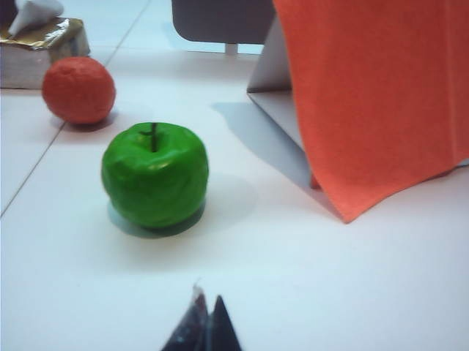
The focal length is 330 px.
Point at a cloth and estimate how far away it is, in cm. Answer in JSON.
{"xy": [373, 95], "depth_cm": 28.9}
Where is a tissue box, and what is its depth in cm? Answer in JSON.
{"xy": [40, 47], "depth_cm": 41.4}
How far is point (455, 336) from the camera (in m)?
0.21
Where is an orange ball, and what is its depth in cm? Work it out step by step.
Pixel: (78, 89)
Opposite edges: (78, 56), (78, 124)
Apparent size = 124 − 56 = 68 px
Physical size ≈ 7.1 cm
Depth = focal length × physical size / apparent size = 330 × 7.1 / 68 = 34.5 cm
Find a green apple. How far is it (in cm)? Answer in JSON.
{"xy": [155, 173], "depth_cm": 22.7}
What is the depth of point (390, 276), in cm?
24.3
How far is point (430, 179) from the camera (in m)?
0.34
